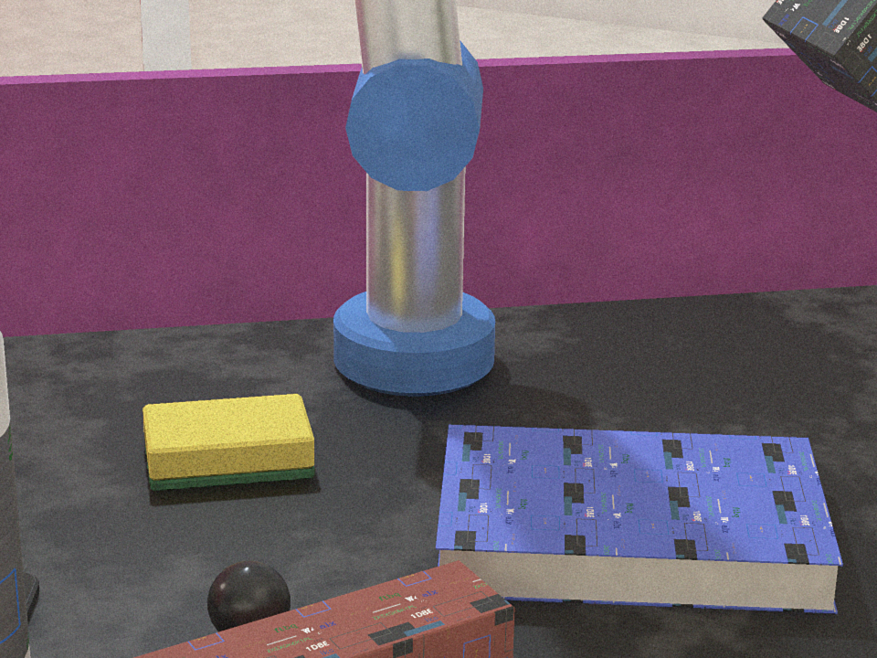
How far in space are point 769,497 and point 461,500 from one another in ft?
0.530

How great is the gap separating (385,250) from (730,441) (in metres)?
0.244

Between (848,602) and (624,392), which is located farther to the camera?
(624,392)

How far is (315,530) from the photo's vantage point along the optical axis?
3.327ft

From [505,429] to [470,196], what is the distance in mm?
413

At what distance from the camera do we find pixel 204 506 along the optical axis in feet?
3.399

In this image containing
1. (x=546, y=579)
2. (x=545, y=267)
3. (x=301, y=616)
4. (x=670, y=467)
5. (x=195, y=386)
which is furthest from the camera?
(x=545, y=267)

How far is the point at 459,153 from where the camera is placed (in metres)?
1.107

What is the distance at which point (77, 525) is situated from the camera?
39.96 inches

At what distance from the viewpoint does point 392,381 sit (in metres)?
1.159

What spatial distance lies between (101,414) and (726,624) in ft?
1.341

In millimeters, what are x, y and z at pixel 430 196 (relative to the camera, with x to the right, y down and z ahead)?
(-5, -79, 1134)

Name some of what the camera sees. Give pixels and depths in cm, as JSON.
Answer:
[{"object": "ball", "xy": [247, 595], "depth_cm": 89.2}]

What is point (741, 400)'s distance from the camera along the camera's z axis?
1.167m

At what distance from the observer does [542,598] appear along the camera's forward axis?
954mm

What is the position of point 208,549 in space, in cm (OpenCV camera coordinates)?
(-12.0, 11.5, 99.4)

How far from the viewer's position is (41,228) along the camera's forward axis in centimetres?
139.3

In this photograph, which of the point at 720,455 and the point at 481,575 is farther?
the point at 720,455
